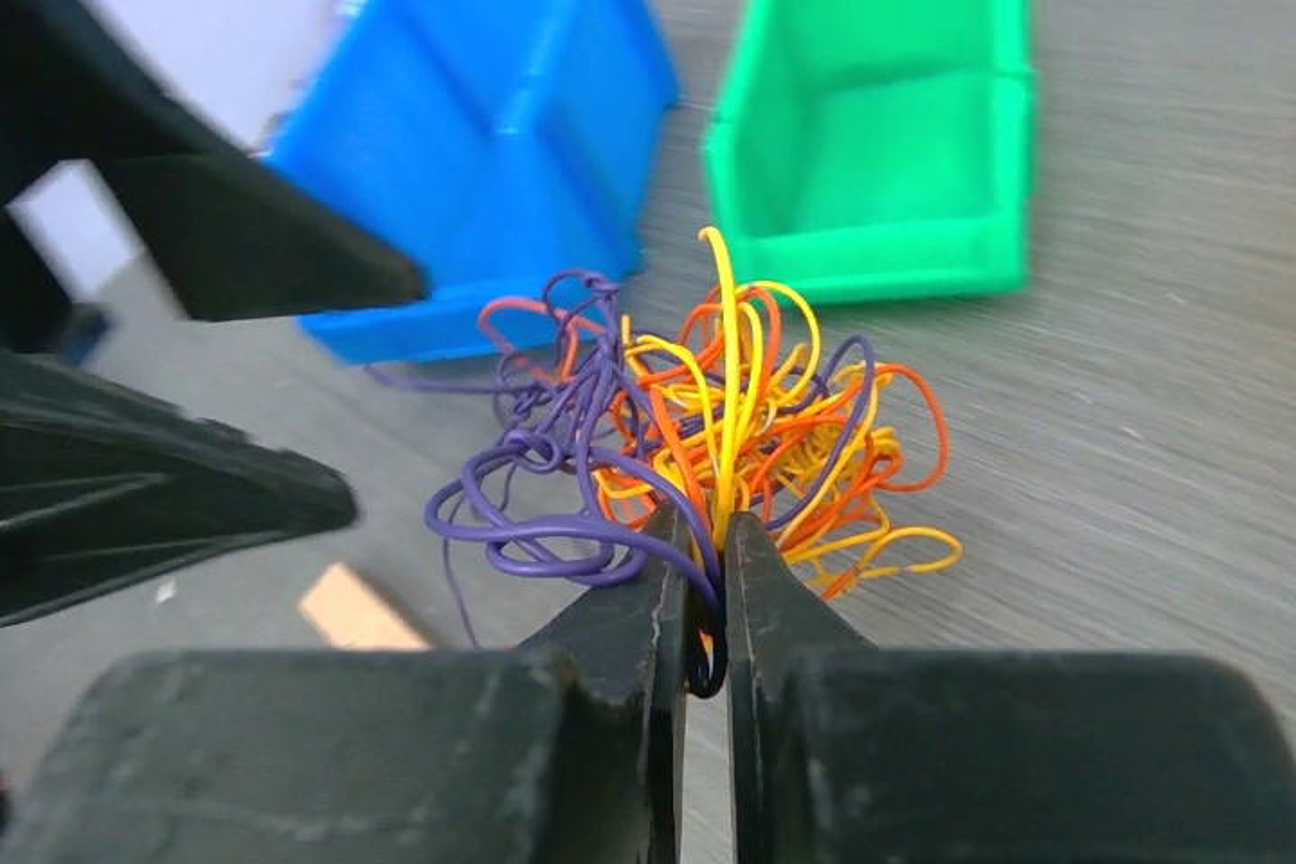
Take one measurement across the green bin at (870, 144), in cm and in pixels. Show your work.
Physical span ~ 12.4 cm
Edges: (706, 152), (1034, 152)
Span in pixels = 1034 - 706 = 328 px
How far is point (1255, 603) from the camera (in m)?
0.24
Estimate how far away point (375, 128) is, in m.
0.42
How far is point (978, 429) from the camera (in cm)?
29.9
